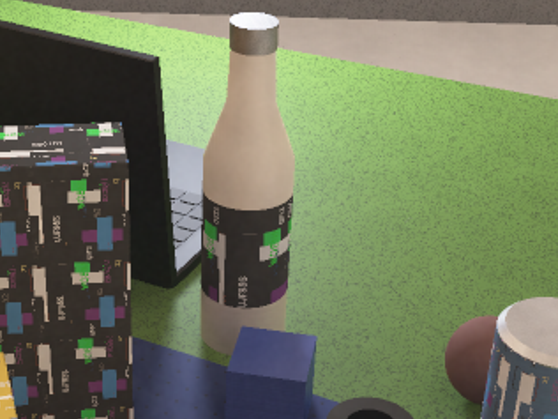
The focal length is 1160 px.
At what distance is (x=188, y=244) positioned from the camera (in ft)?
2.961

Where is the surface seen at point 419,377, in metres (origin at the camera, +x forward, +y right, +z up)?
(0.788, 0.095, -0.114)

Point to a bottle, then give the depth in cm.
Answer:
(246,193), 73.7 cm

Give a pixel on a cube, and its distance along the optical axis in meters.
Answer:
(271, 384), 0.703 meters

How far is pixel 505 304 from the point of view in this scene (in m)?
0.871

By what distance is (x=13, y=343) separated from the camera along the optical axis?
660 mm

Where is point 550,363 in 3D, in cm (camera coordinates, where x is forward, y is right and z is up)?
(60.6, 14.2, -8.0)

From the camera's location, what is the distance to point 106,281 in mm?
652

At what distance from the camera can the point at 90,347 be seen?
67.1cm

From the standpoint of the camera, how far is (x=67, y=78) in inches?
31.21

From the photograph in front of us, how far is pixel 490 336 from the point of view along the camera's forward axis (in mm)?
736

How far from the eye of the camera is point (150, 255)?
2.798ft
